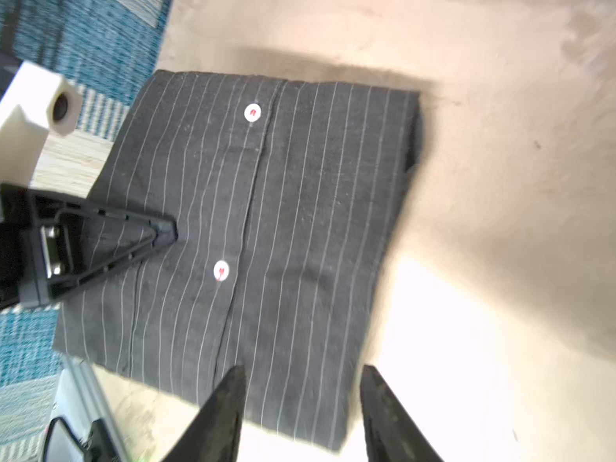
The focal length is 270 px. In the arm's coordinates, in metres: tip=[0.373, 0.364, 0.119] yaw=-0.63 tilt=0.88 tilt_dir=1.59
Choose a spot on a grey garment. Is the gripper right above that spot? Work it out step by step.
Grey garment: pixel (282, 192)
Spot straight below the gripper: (389, 339)
Gap right in the image ≈ -0.051 m
Gap up in the image ≈ 0.092 m
Image right, in the arm's axes = (cos(yaw), sin(yaw)) = (cos(-0.63), sin(-0.63)) = (0.808, -0.589)
Image up, in the arm's axes = (-sin(yaw), cos(yaw)) = (0.589, 0.808)
Move = gap right * image right + gap up * image up = -0.051 * (0.808, -0.589) + 0.092 * (0.589, 0.808) = (0.013, 0.104) m
New position = tip + move = (0.373, 0.364) + (0.013, 0.104) = (0.386, 0.468) m
Length of the move = sqrt(0.013^2 + 0.104^2) = 0.105 m
Lined up (within 0.02 m)? 0.105 >= 0.02, so no
